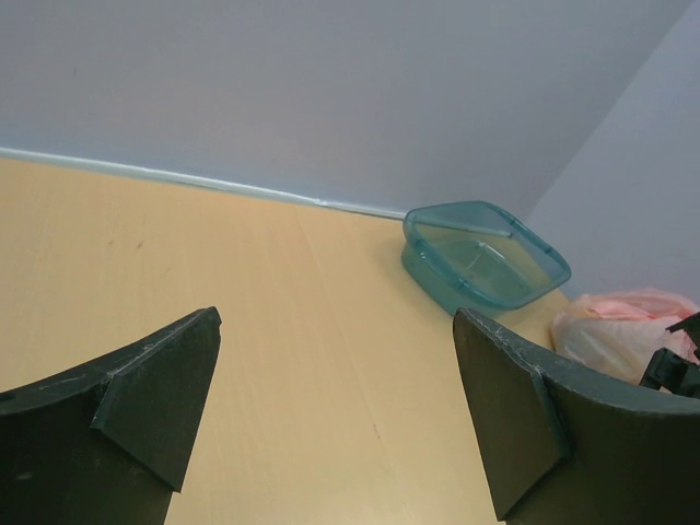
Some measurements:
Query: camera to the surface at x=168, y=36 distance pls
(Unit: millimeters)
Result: 566 millimeters
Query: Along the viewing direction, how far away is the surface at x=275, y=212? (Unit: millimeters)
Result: 730 millimeters
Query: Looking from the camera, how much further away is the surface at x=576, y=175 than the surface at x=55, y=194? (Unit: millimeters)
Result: 399 millimeters
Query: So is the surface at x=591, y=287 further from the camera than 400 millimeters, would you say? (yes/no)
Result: Yes
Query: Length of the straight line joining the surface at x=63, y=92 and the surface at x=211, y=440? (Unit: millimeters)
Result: 510 millimeters
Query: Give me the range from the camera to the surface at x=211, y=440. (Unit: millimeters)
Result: 402 millimeters
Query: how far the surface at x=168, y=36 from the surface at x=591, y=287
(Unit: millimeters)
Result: 905 millimeters
